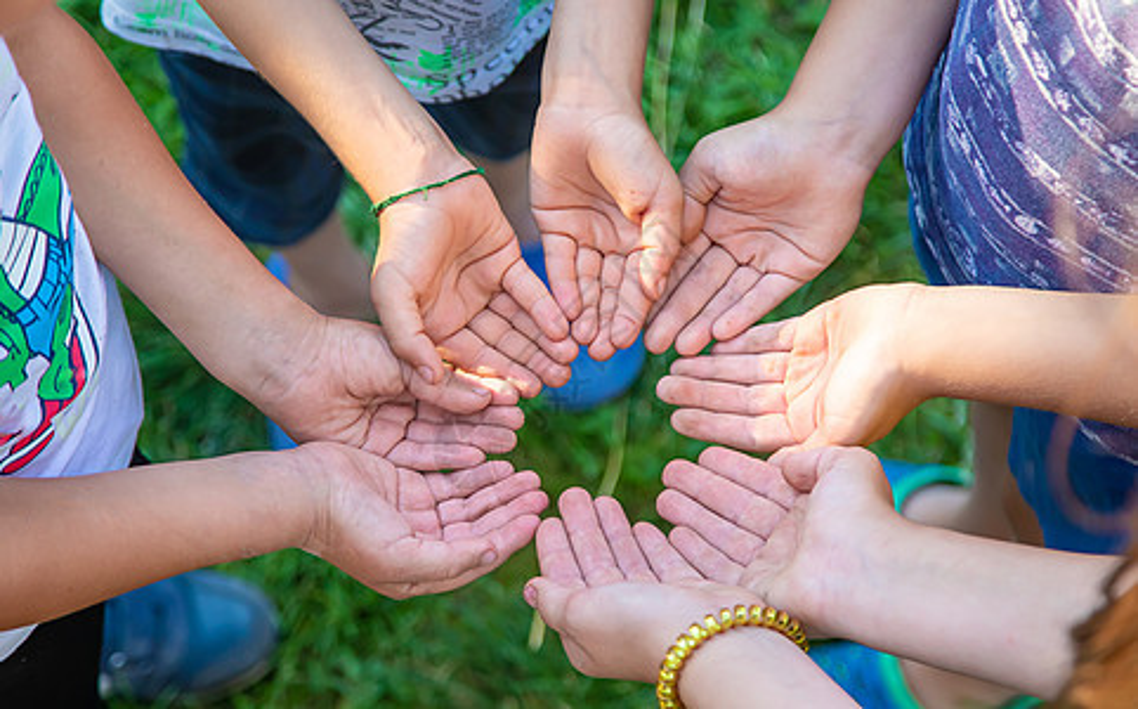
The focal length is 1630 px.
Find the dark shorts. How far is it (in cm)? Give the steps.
Location: (296, 157)
Edge pixels: (182, 157), (532, 124)
Size in pixels = sqrt((532 - 182)^2 + (157 - 124)^2) = 352 px
Actual size: about 27.0 cm
Depth = focal length * actual size / size in pixels = 1630 * 27.0 / 352 = 125.0 cm
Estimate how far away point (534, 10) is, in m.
1.209
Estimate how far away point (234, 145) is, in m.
1.224
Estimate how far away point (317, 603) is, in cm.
132.9
